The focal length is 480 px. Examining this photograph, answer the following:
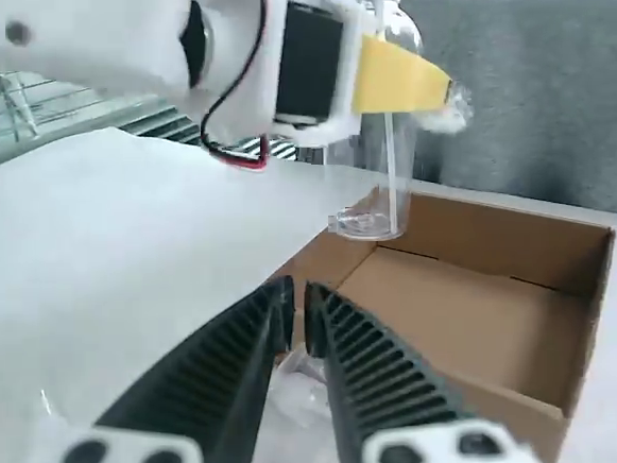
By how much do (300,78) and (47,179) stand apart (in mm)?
539

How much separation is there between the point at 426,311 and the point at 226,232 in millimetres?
200

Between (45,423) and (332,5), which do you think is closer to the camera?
(332,5)

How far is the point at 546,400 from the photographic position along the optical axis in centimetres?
24.8

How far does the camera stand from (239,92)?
12.9 cm

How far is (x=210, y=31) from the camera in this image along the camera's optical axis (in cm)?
12.4

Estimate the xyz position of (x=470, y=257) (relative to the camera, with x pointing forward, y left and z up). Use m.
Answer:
(0.349, -0.119, -0.019)

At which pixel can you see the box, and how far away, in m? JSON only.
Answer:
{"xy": [472, 316], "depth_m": 0.309}

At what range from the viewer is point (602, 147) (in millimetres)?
426

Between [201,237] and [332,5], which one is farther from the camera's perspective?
[201,237]

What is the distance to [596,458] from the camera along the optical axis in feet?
0.72

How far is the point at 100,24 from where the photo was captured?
101mm

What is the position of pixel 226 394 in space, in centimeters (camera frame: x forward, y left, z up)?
(9.2, 1.6, -3.1)

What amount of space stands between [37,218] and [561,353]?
471 mm

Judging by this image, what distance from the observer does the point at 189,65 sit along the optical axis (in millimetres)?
127

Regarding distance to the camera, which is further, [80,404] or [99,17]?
[80,404]

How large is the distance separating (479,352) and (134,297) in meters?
0.24

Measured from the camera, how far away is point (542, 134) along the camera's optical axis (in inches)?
17.65
